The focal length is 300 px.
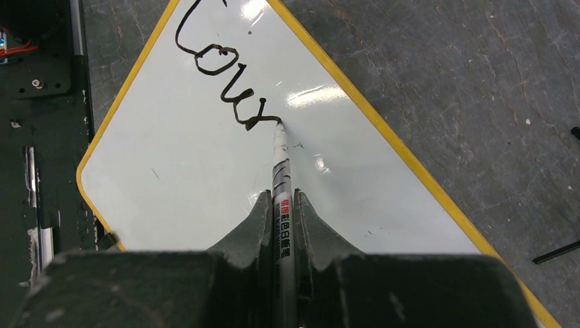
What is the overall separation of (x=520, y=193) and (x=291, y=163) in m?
0.348

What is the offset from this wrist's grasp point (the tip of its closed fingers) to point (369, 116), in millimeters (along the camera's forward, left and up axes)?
(15, -47, 44)

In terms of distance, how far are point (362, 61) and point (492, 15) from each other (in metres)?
0.207

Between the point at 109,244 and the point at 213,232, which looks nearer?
the point at 213,232

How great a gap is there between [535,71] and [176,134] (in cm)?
47.6

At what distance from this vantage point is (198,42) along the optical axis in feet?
0.654

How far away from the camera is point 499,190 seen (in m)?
0.373

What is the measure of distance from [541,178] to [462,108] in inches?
5.29

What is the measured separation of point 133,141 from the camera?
0.832 ft

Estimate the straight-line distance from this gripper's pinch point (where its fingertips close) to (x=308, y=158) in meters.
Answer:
0.045

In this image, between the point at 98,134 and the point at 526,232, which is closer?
the point at 98,134

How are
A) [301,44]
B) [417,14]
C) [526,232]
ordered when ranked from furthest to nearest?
[417,14] → [526,232] → [301,44]

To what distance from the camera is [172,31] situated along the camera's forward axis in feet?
0.679

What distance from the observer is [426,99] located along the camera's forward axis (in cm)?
38.8

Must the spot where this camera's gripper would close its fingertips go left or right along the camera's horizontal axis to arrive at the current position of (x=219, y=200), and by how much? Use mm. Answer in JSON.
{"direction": "left", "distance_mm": 52}

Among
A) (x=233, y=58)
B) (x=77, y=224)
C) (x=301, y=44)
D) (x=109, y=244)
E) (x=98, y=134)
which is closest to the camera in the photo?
(x=301, y=44)

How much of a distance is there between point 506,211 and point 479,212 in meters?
0.036

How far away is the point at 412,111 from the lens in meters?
0.384

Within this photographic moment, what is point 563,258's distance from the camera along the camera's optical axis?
1.192 ft

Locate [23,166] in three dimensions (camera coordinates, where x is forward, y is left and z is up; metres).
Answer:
(0.339, 0.306, -0.002)

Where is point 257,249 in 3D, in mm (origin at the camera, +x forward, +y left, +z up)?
(78, 8, -22)

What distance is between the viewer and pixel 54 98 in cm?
35.5

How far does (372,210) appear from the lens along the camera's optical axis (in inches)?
7.07

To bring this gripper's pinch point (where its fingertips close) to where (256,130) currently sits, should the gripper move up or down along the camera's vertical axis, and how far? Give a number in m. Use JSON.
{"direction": "up", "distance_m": 0.040}

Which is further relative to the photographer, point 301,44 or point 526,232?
point 526,232

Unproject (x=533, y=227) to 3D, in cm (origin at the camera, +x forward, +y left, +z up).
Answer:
(36.8, -30.7, -7.8)

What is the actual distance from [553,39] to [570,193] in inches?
8.53
